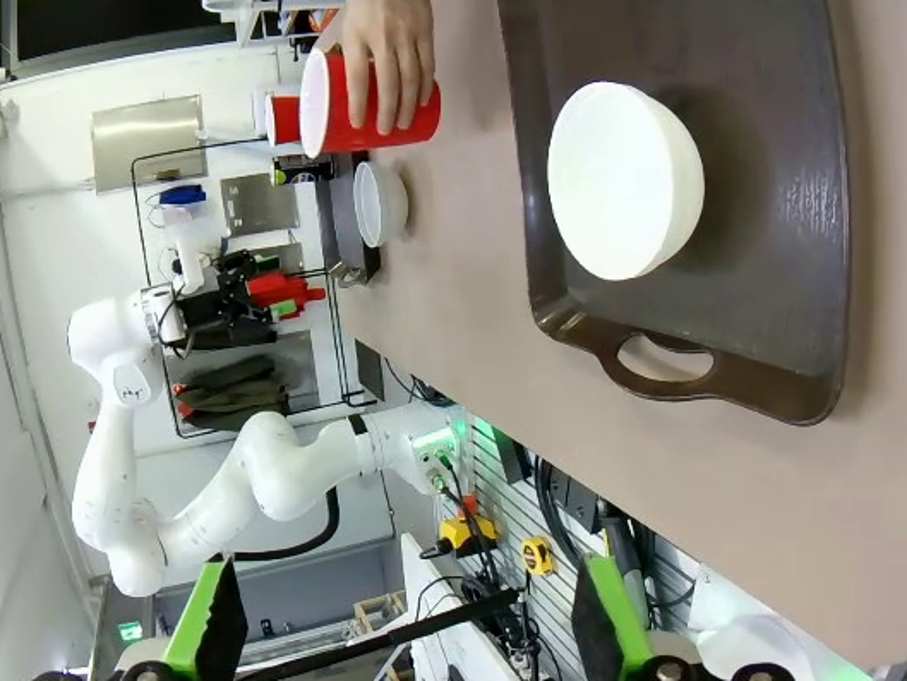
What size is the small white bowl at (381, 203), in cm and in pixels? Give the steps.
Physical span ≈ 10.3 cm
Edges: (380, 165), (380, 246)
Apparent span = 246 - 165 = 81 px
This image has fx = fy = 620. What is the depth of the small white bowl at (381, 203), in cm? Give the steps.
Distance = focal length * physical span / apparent span = 620 * 10.3 / 81 = 78.8 cm
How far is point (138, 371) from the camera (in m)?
0.873
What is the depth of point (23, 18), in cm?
306.4
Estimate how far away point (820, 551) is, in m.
0.280
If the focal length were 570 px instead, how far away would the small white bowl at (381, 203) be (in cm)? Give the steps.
Distance = focal length * physical span / apparent span = 570 * 10.3 / 81 = 72.5 cm
